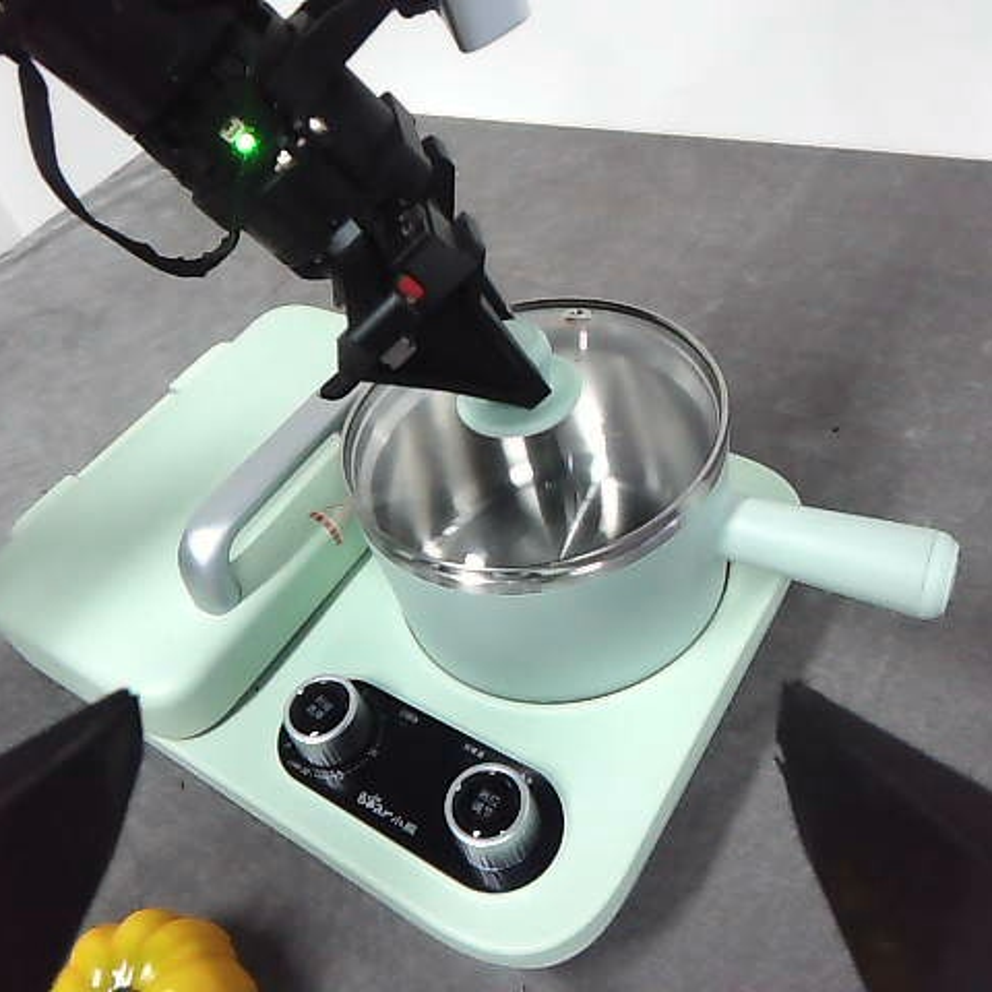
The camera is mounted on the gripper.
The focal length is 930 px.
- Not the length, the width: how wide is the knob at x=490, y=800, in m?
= 0.033
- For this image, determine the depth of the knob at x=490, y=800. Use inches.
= 13.8
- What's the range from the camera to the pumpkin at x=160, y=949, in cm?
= 36.3
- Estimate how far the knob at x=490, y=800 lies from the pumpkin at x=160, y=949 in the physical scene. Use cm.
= 14.2
